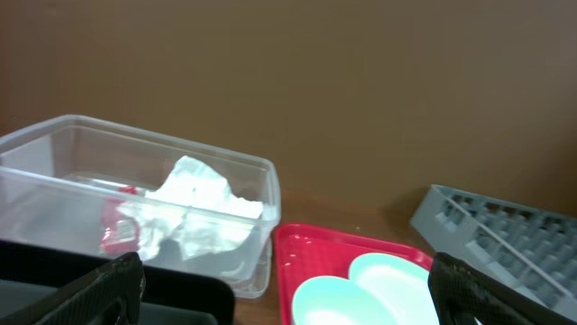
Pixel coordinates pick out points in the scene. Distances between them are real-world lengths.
The straight-line distance between point [421, 260] and point [108, 249] is 49.1 cm.
The image puts point [31, 83] at a depth of 53.5 cm.
Point [343, 93] has a depth from the camera of 58.3 cm.
